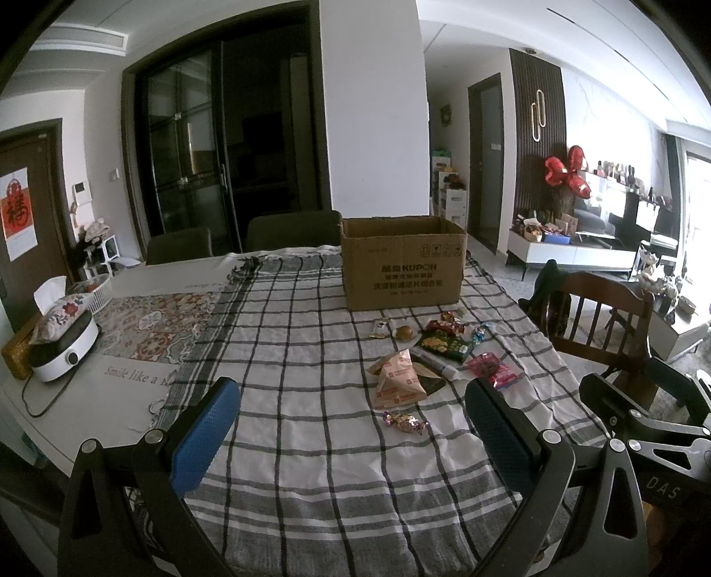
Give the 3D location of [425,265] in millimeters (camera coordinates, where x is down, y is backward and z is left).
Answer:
(-69, -494, -137)

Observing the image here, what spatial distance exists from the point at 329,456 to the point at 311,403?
0.087 m

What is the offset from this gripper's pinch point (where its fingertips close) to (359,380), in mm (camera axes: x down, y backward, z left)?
(78, -252, -11)

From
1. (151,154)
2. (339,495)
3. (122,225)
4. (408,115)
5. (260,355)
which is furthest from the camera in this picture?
(122,225)

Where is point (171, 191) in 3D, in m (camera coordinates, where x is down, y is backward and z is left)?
(-0.828, -1.604, 1.361)

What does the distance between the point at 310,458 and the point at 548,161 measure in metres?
2.984

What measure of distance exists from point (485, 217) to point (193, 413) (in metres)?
3.694

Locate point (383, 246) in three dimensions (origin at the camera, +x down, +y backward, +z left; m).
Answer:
(-0.098, -0.472, -0.055)

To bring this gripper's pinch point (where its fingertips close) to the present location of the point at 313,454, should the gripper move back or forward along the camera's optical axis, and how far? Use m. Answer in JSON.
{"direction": "forward", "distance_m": 0.147}

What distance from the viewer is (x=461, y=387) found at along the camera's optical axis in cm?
35.3

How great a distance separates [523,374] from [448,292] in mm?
235

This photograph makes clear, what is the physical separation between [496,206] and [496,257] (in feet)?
2.135

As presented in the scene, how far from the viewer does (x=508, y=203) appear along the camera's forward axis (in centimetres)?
236.5

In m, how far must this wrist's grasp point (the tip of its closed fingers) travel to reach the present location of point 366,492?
0.192

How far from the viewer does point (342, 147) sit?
1.412m

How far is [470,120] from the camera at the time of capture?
110.06 inches

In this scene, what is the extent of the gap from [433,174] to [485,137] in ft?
3.834

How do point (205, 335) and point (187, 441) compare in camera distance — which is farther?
point (205, 335)

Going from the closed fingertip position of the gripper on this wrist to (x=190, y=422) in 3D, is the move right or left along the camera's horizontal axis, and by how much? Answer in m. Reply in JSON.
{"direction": "left", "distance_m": 0.053}

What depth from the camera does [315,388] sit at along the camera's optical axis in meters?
0.372

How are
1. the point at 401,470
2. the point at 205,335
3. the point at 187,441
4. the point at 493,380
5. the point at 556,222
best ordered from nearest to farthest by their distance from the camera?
the point at 187,441
the point at 401,470
the point at 493,380
the point at 205,335
the point at 556,222

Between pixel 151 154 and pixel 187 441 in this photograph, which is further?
pixel 151 154

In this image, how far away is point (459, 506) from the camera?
20.4cm

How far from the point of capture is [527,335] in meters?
0.429

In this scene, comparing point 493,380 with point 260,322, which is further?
point 260,322

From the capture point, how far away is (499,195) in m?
2.593

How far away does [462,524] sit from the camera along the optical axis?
0.605 feet
